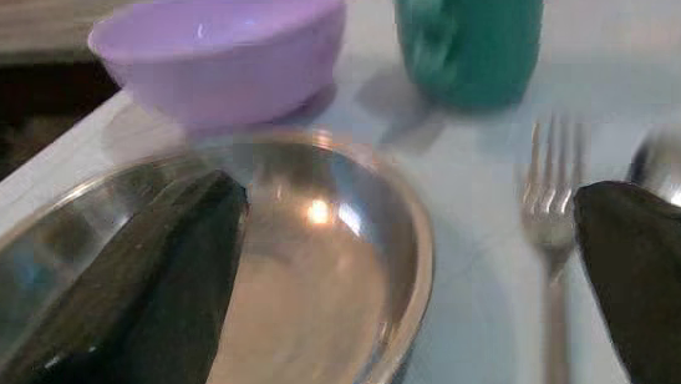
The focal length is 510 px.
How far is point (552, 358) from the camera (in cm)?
15.3
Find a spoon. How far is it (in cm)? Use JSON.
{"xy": [672, 165], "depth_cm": 21.7}
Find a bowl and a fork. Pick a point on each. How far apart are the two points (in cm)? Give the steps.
Bowl: at (227, 52), depth ≈ 22.2 cm
Fork: at (554, 177), depth ≈ 22.2 cm
Difference in the image plane ≈ 15.4 cm
Depth difference = 22.2 − 22.2 = 0.0 cm
Total distance = √(difference in the image plane² + depth difference²) = √(15.4² + 0.0²) = 15.4 cm
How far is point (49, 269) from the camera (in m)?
0.184
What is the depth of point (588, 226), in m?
0.094
